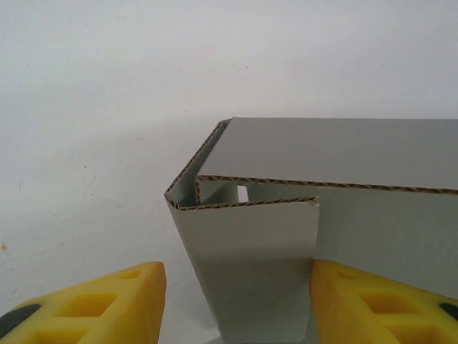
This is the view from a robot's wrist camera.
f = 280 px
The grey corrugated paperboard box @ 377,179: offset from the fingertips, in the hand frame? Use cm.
3.9 right, 3.7 up, 0.1 back

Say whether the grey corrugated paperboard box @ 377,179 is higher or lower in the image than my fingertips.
higher

